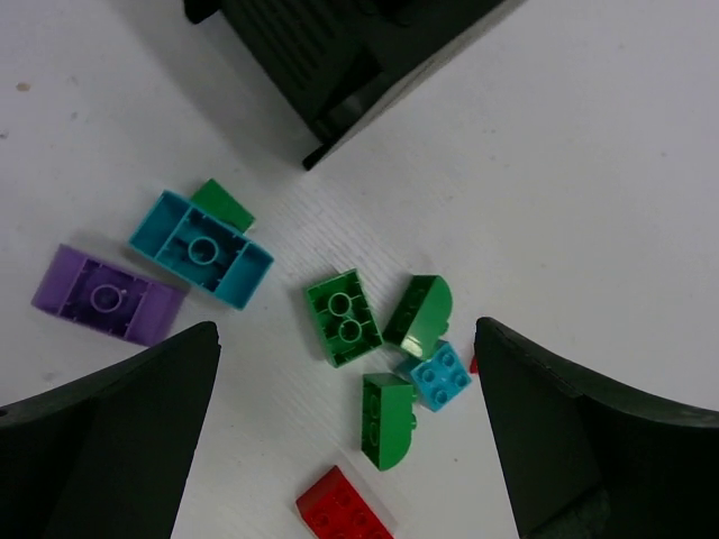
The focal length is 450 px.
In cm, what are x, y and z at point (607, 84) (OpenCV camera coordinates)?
(19.0, -14.6, 34.0)

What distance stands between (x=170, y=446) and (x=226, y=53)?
0.22 m

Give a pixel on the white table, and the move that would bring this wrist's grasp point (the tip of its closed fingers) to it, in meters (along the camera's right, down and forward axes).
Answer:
[583, 168], offset (0.172, -0.097, 0.182)

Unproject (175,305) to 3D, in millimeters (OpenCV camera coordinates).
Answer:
(-97, 17, 232)

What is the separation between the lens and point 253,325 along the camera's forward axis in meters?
0.25

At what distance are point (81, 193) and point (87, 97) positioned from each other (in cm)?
5.0

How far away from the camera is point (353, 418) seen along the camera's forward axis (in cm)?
27.0

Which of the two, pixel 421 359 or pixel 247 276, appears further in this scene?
pixel 421 359

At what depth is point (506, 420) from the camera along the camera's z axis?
11.7cm

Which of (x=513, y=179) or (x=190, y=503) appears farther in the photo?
(x=513, y=179)

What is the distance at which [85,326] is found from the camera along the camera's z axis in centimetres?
20.5

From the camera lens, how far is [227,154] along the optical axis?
0.812 feet

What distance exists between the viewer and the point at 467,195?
29.8cm

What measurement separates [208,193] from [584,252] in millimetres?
268

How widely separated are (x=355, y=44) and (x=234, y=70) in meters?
0.12

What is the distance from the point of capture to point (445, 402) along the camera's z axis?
0.27m

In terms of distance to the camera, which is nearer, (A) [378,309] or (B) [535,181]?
(A) [378,309]

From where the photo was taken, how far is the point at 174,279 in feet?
0.78
